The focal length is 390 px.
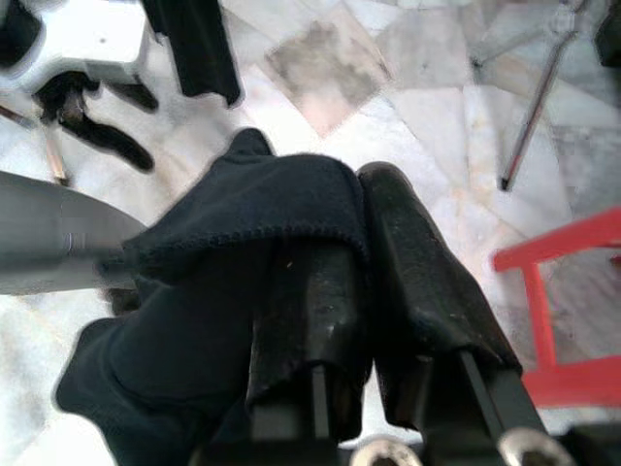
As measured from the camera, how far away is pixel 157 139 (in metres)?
0.994

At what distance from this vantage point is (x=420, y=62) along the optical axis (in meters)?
1.131

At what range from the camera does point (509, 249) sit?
0.855 meters

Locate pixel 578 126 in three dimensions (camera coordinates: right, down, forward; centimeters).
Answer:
(73.5, -27.8, 107.2)

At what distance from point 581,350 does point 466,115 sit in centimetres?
63.7

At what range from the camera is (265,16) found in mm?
1175

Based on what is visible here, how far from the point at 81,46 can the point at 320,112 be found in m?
0.835

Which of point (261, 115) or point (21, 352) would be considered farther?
point (261, 115)

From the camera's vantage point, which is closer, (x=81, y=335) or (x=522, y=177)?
(x=81, y=335)

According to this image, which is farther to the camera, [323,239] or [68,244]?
[68,244]

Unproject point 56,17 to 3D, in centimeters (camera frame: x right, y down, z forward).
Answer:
(-16.7, -13.8, 25.8)

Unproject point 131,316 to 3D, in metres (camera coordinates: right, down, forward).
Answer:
(-0.061, 0.030, 0.133)

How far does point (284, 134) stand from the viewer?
101.6cm

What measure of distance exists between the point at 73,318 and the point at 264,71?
2.559 ft

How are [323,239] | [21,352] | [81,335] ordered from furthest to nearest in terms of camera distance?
[21,352] → [81,335] → [323,239]

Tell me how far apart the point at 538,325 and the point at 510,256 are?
0.156 meters

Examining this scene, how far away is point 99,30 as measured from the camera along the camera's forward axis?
0.256m

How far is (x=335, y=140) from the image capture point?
1.015 meters

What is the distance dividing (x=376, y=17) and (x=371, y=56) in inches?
6.29

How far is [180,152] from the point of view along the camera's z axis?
0.982 metres

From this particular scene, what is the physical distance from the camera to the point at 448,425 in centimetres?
7.3

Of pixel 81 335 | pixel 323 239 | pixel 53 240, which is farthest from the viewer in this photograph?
pixel 53 240

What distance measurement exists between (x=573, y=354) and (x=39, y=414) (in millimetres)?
1110
